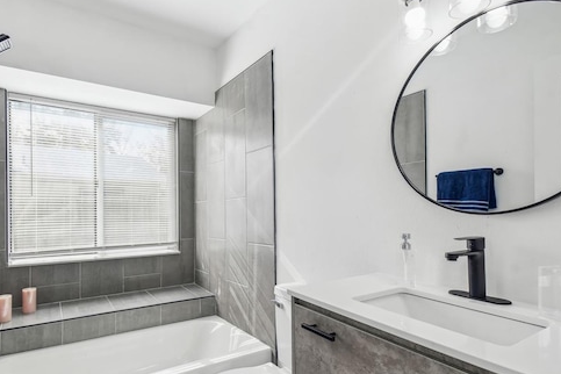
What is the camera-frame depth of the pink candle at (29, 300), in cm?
246.9
